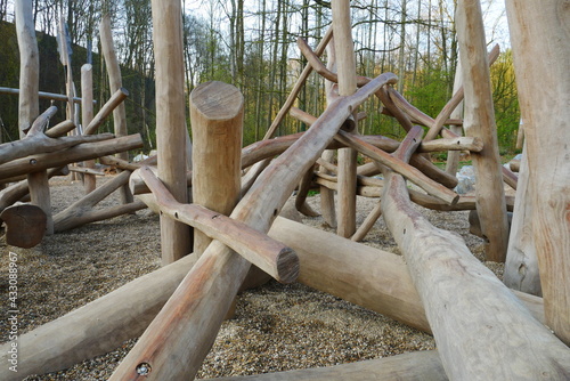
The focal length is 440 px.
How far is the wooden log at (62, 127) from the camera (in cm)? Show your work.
Opposite edges: (47, 136), (73, 121)
True size ≈ 23.5 cm
Apparent size = sqrt((73 - 47)^2 + (136 - 121)^2) = 30 px
Depth = focal length * true size / apparent size = 440 * 23.5 / 30 = 344.7 cm
